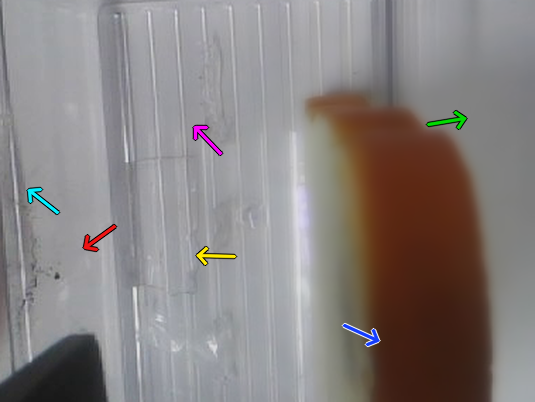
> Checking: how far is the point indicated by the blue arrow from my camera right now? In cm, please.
roughly 11.0 centimeters
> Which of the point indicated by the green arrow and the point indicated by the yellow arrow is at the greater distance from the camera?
the point indicated by the yellow arrow
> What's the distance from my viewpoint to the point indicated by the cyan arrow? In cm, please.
roughly 29.8 centimeters
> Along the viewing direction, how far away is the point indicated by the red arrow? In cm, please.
roughly 29.1 centimeters
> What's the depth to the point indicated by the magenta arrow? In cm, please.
roughly 26.5 centimeters
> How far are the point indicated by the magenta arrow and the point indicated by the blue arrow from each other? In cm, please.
roughly 16.9 centimeters
